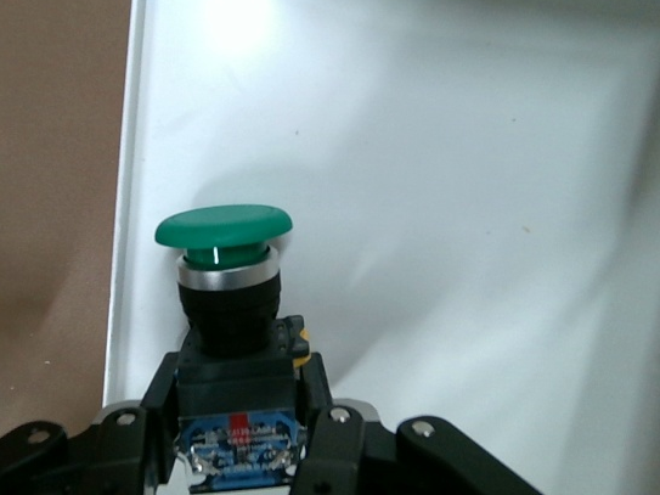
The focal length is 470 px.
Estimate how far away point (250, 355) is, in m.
0.131
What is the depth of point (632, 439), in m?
0.234
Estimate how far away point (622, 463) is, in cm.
23.7
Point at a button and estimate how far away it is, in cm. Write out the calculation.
Location: (224, 230)
Endpoints: (157, 241), (283, 234)
Apparent size = √((283 - 157)² + (241 - 234)²) = 126 px
Actual size ≈ 3.9 cm
Depth = focal length · actual size / apparent size = 470 · 3.9 / 126 = 14.5 cm
